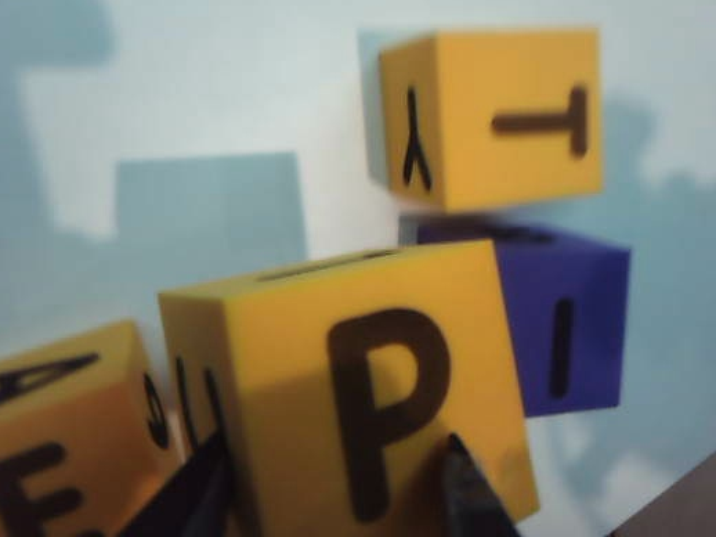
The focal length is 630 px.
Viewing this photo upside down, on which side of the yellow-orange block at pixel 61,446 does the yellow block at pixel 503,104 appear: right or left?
Left.

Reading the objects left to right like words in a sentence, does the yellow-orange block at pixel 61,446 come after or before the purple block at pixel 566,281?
Before.

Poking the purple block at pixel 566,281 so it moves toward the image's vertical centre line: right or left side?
Right.

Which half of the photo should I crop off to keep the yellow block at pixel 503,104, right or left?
Left.

